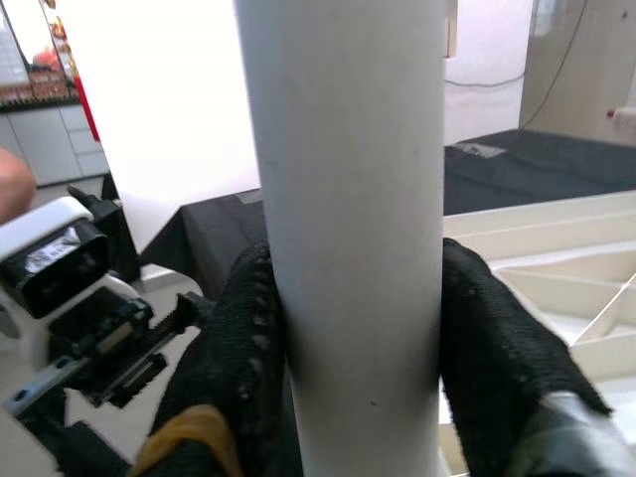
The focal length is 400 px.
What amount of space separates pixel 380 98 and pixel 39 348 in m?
0.218

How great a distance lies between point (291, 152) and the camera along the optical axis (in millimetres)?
62

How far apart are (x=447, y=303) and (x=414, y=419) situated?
0.080 feet

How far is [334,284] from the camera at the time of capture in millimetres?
68

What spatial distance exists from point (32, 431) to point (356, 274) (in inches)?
7.87

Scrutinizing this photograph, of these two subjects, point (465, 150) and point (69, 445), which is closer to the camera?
point (69, 445)

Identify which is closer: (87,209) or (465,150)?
(87,209)

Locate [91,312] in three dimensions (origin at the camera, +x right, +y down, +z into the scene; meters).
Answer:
(-0.117, 0.038, 0.204)

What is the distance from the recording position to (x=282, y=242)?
0.071 metres

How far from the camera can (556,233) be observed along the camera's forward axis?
407mm

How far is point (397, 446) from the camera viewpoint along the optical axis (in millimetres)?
81

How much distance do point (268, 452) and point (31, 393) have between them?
178 millimetres

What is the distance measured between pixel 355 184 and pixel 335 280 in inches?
0.66

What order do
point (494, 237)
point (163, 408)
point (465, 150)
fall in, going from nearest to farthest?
1. point (163, 408)
2. point (494, 237)
3. point (465, 150)

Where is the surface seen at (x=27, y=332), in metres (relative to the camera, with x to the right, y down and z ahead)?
(-0.142, 0.045, 0.193)

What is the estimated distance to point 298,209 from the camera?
0.214 ft

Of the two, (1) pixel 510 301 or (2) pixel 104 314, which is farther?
(2) pixel 104 314

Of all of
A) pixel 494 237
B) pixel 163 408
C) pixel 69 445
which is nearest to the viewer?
pixel 163 408

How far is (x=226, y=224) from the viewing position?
0.622 metres

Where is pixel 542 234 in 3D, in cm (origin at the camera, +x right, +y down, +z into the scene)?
(22.5, -0.5, 40.7)

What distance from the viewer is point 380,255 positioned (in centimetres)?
6.5

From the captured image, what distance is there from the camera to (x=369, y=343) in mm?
72
